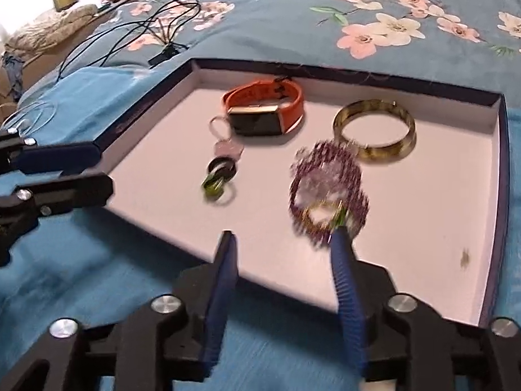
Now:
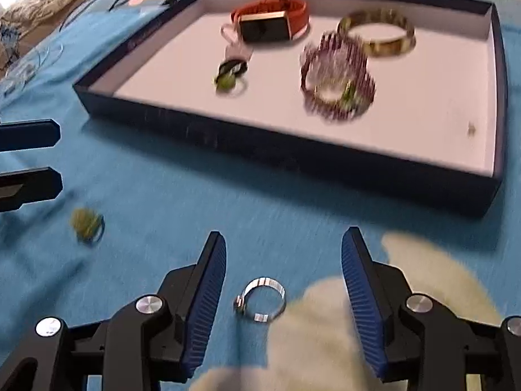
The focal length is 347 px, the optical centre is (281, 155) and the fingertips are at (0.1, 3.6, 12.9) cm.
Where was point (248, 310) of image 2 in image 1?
out of view
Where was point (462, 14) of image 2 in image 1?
[467, 106]
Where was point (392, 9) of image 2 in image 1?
[393, 101]
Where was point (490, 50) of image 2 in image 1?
[495, 149]
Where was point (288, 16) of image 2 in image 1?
[281, 110]
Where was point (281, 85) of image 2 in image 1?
[271, 193]
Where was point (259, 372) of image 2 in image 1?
out of view
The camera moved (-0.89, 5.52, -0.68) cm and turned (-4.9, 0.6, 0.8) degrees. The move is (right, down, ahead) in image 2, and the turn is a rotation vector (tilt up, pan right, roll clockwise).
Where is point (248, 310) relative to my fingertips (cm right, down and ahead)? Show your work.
Match in image 1: out of view, so can't triangulate
Estimated depth ≈ 13.5 cm
Right of the camera ≈ -1.4 cm
Down from the camera ≈ 6.5 cm
From the fingertips = (right, down, depth) - fingertips = (-1.4, 6.5, 13.5) - (0.1, 3.6, 12.9) = (-1.5, 2.9, 0.6) cm
Between the fingers? no
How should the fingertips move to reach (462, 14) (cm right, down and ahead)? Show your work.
Match in image 1: (467, 106)
Lens distortion: too large to triangulate
Estimated depth ≈ 23.6 cm
Right of the camera ≈ 14.6 cm
Down from the camera ≈ -11.4 cm
From the fingertips = (right, down, depth) - fingertips = (14.6, -11.4, 23.6) - (0.1, 3.6, 12.9) = (14.5, -15.0, 10.7) cm
Between the fingers? no
